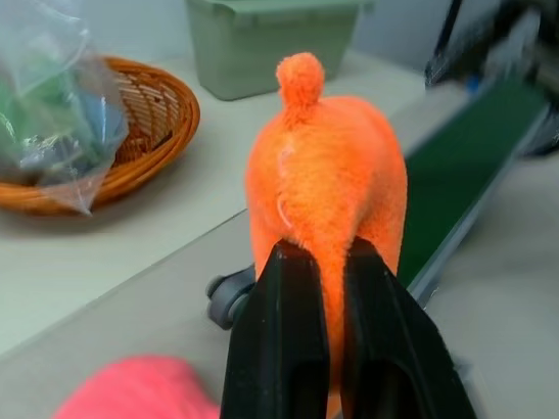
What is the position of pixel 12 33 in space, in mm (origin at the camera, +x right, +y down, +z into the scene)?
(-207, -137, 312)

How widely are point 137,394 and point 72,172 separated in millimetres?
191

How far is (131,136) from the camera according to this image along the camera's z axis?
46.6 centimetres

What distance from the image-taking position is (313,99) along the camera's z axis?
0.297 ft

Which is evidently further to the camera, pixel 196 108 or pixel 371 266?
pixel 196 108

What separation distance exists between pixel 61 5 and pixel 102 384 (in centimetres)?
30.0

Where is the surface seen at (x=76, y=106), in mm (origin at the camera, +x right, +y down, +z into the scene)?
(-178, -90, 353)

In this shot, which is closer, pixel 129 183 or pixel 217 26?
pixel 129 183

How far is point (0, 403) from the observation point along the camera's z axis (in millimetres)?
251

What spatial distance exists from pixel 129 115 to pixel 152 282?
0.247 meters

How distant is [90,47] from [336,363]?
380 millimetres

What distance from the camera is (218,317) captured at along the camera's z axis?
0.254m

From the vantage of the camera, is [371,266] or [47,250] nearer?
[371,266]

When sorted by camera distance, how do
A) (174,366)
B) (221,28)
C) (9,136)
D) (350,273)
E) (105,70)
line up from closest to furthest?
(350,273) < (174,366) < (9,136) < (105,70) < (221,28)

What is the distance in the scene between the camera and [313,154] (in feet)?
0.267

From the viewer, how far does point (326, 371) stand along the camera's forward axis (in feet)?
0.203

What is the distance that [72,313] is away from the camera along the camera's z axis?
30.8 centimetres

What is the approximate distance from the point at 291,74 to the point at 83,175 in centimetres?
29.1

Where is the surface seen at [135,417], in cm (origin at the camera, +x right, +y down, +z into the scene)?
(-7.7, 11.2, 21.2)

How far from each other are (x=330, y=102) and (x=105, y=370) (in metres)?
0.222

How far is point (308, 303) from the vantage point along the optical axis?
66 mm

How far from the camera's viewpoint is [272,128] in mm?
92

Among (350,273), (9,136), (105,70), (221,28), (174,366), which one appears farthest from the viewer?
(221,28)
